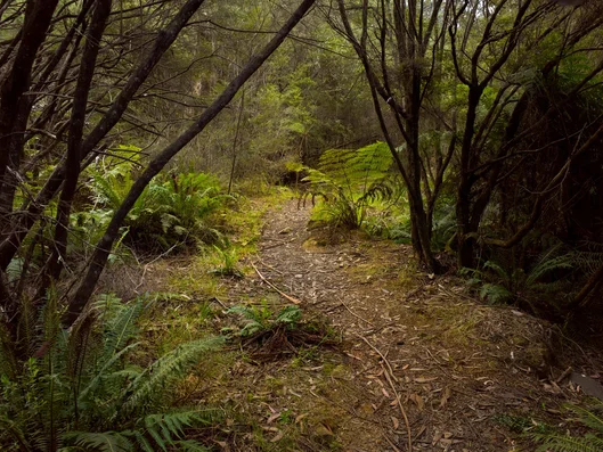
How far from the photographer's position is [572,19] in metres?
3.70

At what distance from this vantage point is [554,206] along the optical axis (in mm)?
3977

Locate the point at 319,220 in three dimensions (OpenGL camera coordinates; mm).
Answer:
(277, 87, -6178)

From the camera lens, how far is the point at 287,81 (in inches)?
468

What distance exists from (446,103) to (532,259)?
1984mm

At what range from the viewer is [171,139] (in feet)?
25.8

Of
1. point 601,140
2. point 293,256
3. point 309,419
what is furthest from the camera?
point 293,256

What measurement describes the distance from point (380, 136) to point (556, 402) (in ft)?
31.8

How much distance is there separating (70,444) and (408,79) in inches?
153

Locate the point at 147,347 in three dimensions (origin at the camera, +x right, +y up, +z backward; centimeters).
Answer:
(-114, -90, -297)

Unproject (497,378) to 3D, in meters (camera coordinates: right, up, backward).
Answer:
(1.39, -1.09, -2.90)

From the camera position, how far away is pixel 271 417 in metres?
2.48

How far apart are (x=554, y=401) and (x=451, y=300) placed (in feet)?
3.90

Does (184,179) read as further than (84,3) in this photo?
Yes

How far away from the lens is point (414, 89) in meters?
3.94

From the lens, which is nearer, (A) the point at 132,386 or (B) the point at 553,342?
(A) the point at 132,386

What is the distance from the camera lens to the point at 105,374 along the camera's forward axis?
6.92 ft

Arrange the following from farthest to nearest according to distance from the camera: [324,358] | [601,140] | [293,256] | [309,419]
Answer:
[293,256], [601,140], [324,358], [309,419]

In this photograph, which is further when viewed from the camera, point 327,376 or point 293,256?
point 293,256

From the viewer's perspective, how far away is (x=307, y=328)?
131 inches

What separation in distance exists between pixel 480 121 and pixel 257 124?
20.4ft

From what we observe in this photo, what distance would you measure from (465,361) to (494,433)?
0.63 metres

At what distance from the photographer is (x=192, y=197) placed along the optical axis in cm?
546
